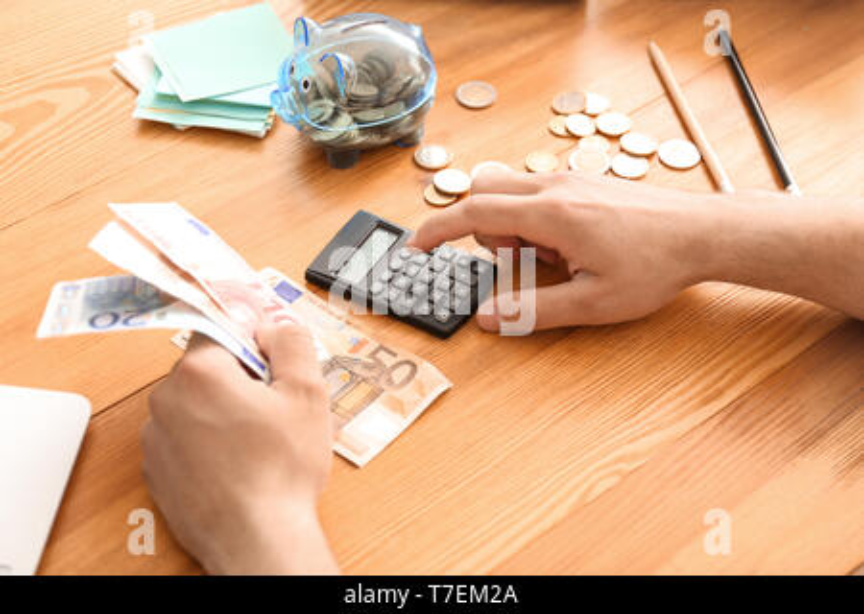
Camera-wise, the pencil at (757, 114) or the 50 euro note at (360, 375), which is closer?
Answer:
The 50 euro note.
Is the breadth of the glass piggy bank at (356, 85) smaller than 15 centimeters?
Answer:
Yes.
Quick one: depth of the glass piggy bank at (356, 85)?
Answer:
About 85.7 centimeters.
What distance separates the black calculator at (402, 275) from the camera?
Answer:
About 81.2 centimeters.
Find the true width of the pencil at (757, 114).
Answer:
About 0.7 centimeters.
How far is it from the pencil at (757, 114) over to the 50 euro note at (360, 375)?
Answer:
About 33.4 centimeters.
